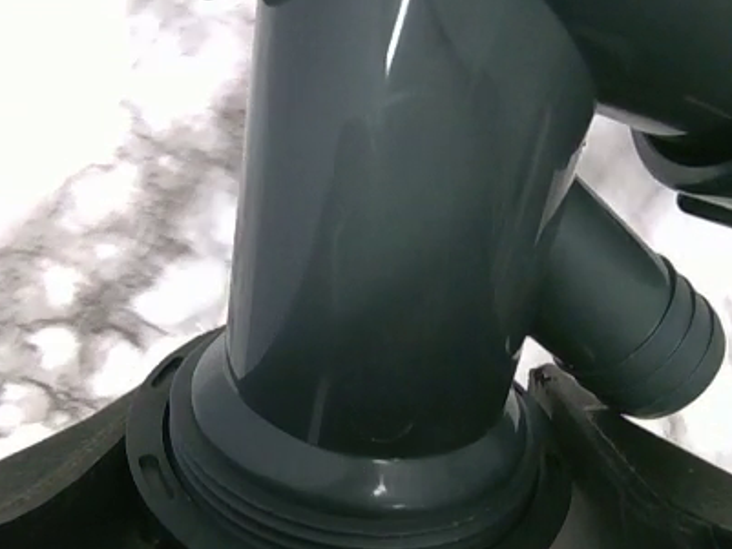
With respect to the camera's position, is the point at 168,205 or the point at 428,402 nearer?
the point at 428,402

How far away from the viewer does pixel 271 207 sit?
0.294ft

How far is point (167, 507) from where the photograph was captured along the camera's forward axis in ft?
0.318

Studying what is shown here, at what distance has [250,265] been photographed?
95mm

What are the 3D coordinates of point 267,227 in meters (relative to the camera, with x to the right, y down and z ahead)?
(-0.012, -0.006, 0.091)

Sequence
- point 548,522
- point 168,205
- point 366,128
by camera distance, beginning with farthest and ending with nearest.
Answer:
point 168,205 → point 548,522 → point 366,128

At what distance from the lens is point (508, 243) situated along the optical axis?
88mm

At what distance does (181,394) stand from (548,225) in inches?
2.29

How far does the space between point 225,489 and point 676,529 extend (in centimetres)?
5.7

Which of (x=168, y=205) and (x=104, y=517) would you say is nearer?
(x=104, y=517)

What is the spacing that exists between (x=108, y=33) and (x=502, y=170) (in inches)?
9.15

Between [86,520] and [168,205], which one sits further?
[168,205]

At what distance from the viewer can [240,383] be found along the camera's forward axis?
0.102 meters

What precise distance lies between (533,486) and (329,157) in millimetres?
58

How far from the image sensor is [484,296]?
0.090 metres

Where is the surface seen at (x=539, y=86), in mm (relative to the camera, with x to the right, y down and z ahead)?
(20, -21, 80)

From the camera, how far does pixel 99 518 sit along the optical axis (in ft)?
0.297

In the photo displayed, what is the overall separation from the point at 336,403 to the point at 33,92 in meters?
0.235

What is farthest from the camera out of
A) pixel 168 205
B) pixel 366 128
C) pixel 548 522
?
pixel 168 205

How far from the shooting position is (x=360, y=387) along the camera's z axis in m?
0.092

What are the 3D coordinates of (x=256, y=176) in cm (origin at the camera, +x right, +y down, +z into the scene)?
(-1.4, -1.2, 9.2)

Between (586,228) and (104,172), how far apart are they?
223mm

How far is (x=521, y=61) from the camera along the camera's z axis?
0.255 feet
